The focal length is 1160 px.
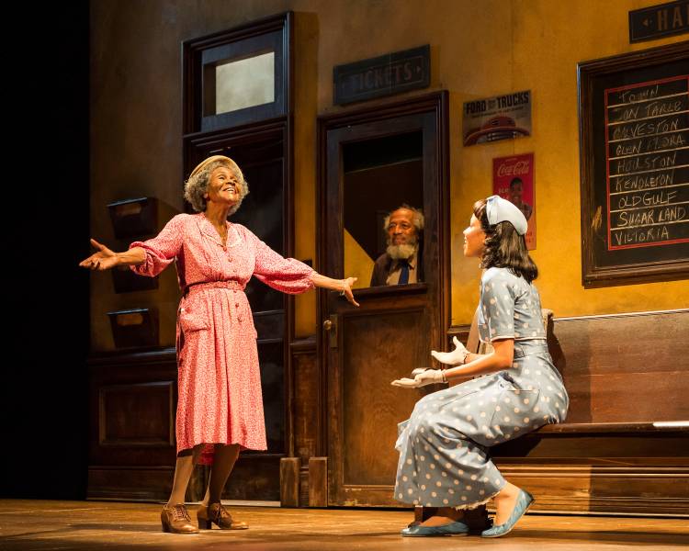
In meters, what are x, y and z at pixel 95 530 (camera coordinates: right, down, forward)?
(-0.99, 1.01, 4.62)

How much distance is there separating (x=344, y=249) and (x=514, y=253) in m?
2.37

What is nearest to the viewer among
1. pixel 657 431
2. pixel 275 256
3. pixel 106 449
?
pixel 657 431

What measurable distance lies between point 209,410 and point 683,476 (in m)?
2.19

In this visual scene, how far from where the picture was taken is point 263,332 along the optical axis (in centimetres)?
708

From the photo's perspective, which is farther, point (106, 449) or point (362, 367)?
point (106, 449)

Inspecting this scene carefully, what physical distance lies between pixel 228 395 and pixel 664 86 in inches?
100

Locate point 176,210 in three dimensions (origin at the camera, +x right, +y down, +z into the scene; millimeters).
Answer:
(-1069, -413, 7414)

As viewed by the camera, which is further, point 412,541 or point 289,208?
point 289,208

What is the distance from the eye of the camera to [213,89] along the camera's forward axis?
745cm

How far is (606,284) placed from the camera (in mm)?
5566

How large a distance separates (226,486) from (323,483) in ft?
2.92

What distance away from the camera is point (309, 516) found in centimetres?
563

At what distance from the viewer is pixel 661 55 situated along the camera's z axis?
18.0 feet

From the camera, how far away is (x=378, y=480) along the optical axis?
246 inches

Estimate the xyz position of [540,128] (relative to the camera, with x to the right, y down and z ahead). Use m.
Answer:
(0.99, -0.75, 5.88)

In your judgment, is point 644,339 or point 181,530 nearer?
point 181,530

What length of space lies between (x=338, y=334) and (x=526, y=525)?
2.03m

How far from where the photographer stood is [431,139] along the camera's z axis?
626 centimetres

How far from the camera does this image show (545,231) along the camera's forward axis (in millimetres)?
5809

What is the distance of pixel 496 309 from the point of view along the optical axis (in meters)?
4.19

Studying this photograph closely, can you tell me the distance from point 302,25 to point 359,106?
710mm

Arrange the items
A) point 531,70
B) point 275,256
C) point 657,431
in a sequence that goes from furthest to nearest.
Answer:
point 531,70 → point 275,256 → point 657,431
